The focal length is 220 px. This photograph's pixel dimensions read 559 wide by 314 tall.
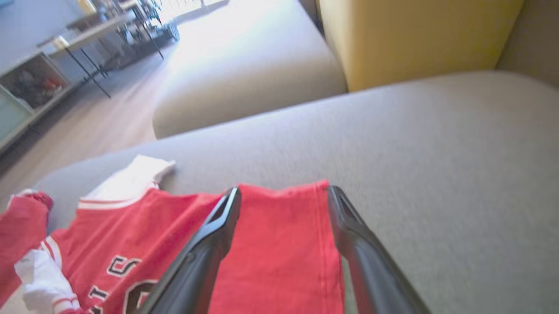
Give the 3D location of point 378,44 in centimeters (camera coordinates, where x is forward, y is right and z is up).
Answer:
(44.6, 20.7, 27.3)

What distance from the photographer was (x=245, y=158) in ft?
1.036

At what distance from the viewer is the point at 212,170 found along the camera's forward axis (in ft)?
1.037

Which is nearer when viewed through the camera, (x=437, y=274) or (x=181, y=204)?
(x=437, y=274)

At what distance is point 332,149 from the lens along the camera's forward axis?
0.940 feet

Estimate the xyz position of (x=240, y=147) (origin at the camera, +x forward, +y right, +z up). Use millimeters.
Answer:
(338, -62, 43)

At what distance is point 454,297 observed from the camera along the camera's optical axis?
0.530 feet

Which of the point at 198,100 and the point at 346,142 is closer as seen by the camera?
the point at 346,142

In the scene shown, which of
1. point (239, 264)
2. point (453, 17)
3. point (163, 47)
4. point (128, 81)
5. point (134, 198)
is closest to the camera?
point (239, 264)

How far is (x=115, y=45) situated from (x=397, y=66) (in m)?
3.420

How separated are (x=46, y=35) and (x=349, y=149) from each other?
3.435 metres

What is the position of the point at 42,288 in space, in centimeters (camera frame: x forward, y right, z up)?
(21.0, -24.7, -11.8)

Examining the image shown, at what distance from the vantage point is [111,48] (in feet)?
8.529

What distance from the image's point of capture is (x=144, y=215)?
0.864 ft

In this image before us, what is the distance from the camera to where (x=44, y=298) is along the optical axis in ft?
0.674

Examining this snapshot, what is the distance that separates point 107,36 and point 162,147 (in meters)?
3.245

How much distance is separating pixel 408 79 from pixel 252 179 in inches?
17.39

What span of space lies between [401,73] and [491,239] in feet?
1.373

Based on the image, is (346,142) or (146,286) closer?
(146,286)

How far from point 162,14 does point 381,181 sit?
3.287 metres

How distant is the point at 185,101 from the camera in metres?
0.589

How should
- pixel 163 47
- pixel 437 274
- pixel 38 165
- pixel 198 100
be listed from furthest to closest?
pixel 163 47 > pixel 38 165 > pixel 198 100 > pixel 437 274

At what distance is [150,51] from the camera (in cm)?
244.6
